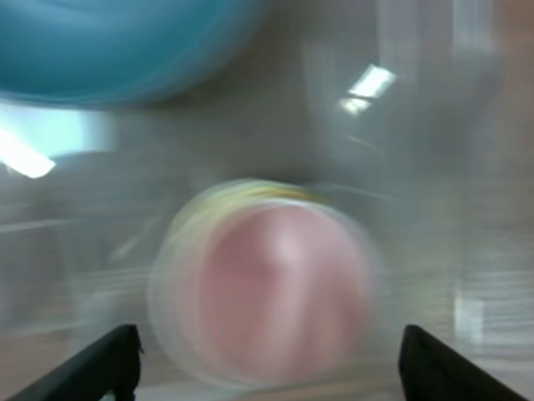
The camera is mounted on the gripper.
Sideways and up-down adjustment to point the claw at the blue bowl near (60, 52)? left: 121 millimetres and up: 59 millimetres
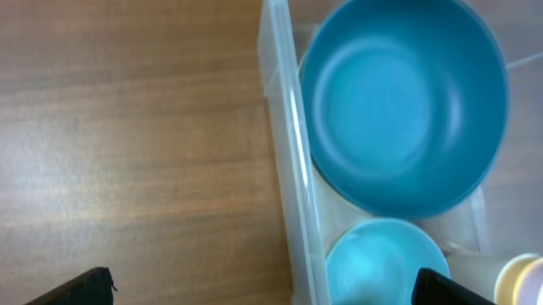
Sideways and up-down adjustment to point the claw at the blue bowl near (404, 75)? right: 143 millimetres and up: 21 millimetres
